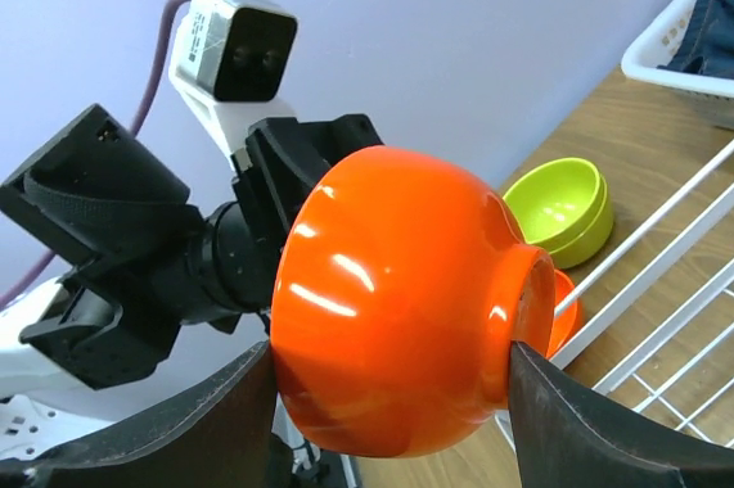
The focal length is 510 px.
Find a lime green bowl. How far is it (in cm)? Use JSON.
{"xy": [557, 198], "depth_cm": 52.8}
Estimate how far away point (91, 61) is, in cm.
53.2
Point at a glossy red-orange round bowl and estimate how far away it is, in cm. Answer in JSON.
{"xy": [411, 281], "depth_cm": 13.1}
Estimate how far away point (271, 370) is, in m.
0.13
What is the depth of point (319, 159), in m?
0.21
